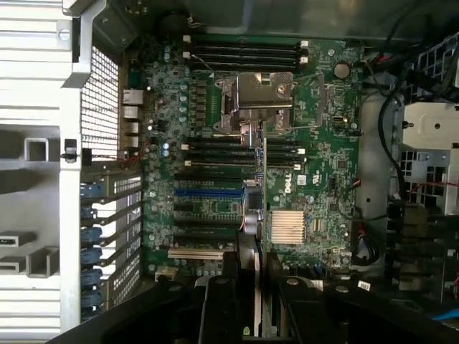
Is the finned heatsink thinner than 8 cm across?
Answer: yes
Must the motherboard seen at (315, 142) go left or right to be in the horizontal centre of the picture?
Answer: left
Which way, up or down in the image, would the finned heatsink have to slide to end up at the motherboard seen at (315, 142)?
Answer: up
